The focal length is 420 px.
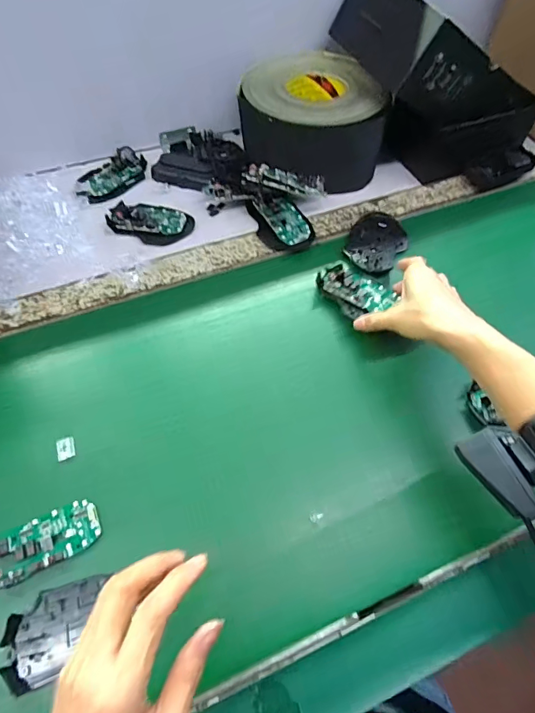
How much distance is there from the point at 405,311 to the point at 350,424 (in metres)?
0.142

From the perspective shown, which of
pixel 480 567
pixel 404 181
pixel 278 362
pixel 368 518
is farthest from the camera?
pixel 404 181

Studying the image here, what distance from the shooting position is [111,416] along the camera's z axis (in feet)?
1.433

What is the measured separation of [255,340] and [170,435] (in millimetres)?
145

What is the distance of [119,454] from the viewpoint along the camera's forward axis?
1.392 feet

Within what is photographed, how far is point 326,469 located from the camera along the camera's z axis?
1.514ft

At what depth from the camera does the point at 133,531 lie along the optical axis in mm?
397

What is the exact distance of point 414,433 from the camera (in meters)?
0.459

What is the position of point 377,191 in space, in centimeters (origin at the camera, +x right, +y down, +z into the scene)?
(16.1, -24.2, 62.0)

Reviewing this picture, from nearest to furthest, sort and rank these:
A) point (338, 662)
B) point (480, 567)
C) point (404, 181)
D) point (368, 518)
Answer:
point (338, 662)
point (480, 567)
point (368, 518)
point (404, 181)

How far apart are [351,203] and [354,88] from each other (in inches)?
5.91

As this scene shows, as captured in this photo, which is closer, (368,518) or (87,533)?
(87,533)

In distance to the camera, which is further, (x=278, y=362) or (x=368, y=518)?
(x=278, y=362)

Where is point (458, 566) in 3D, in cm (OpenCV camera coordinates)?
(17.0, 18.6, 37.0)

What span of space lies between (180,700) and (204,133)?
0.690 meters

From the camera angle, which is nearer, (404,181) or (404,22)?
(404,22)

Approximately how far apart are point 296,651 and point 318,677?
24mm

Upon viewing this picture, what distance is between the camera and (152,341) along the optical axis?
48.1 centimetres

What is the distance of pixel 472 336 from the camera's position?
34.5cm

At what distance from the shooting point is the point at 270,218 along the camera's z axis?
565 millimetres

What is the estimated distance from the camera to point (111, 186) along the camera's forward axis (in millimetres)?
607

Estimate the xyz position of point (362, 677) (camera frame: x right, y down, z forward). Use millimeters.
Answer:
(76, 257, 333)

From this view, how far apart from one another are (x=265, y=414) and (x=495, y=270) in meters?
0.724
